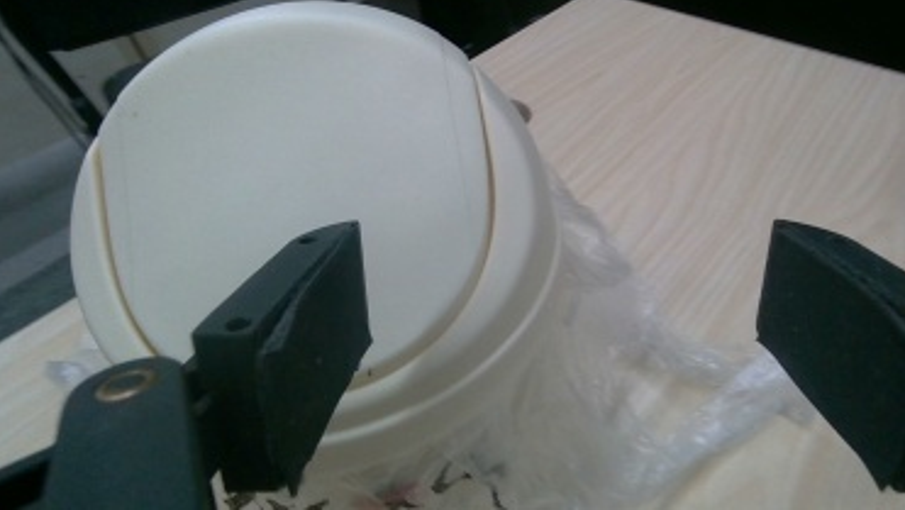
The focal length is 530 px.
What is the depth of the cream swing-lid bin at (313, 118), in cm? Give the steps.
Actual size ≈ 12.3 cm
Edge pixels: (110, 111), (538, 334)
Size in the image = sqrt((538 - 110)^2 + (334 - 111)^2) = 483 px
Distance from the camera = focal length * actual size / size in the image = 530 * 12.3 / 483 = 13.5 cm
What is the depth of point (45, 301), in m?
1.183
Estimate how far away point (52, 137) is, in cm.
120.4
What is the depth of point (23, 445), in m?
0.263
